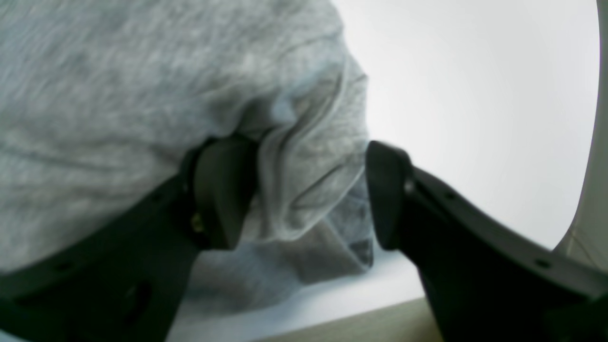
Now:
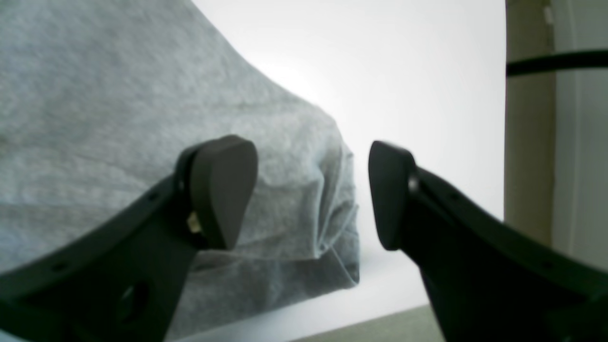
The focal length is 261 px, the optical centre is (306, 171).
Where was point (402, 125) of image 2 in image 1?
[469, 38]
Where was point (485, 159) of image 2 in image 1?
[580, 101]
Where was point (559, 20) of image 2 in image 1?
out of view
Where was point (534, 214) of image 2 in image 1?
hidden
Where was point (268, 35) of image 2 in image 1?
out of view
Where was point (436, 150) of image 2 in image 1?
[515, 83]
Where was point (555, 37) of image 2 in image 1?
out of view
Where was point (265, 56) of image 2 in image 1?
out of view
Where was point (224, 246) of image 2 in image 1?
on the gripper
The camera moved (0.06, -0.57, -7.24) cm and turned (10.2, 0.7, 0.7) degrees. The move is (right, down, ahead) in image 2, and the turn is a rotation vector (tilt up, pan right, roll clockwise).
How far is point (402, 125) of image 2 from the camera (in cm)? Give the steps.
Same point in image 1: (469, 38)
Lens distortion: small
With the camera's turn undone = (469, 38) rotated by (-10.2, -0.7, -0.7) degrees = (452, 91)
Parallax in x = 452 - 402 = 50 px
Pixels from centre = 452 - 306 = 146 px
Depth = (focal length * move right - pixels from centre * move ahead) / parallax = (261 * 0.06 - 146 * (-7.24)) / 50 = (15.66 - (-1057.04)) / 50 = 1072.7 / 50 = 21.5 cm
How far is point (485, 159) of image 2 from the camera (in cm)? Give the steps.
Same point in image 1: (580, 101)
Lens distortion: small
With the camera's turn undone = (580, 101) rotated by (-10.2, -0.7, -0.7) degrees = (564, 146)
Parallax in x = 564 - 485 = 79 px
Pixels from centre = 564 - 306 = 258 px
Depth = (focal length * move right - pixels from centre * move ahead) / parallax = (261 * 0.06 - 258 * (-7.24)) / 79 = (15.66 - (-1867.92)) / 79 = 1883.58 / 79 = 23.8 cm
